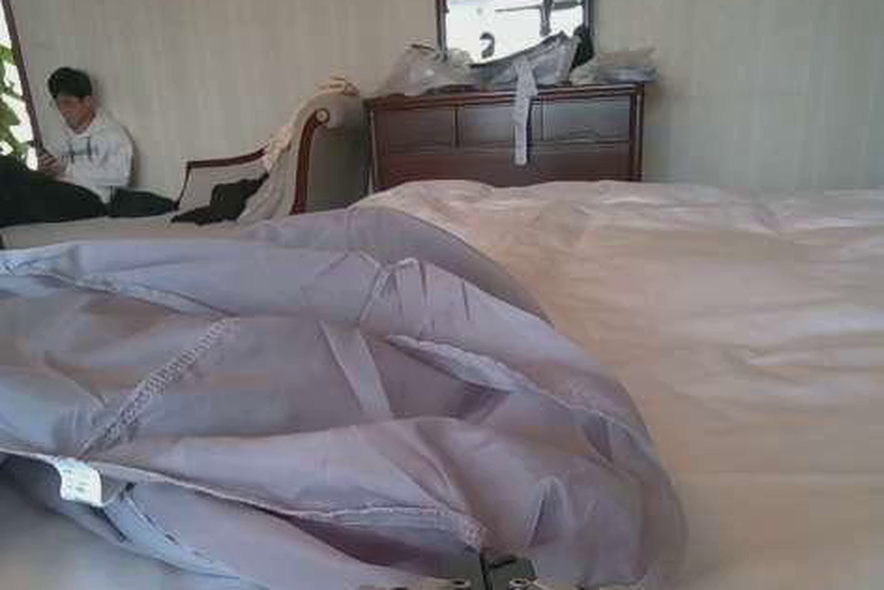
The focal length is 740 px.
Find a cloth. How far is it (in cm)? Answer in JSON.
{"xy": [98, 152], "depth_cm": 392.7}
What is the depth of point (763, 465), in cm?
36.4
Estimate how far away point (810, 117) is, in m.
3.201
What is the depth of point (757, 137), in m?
3.282
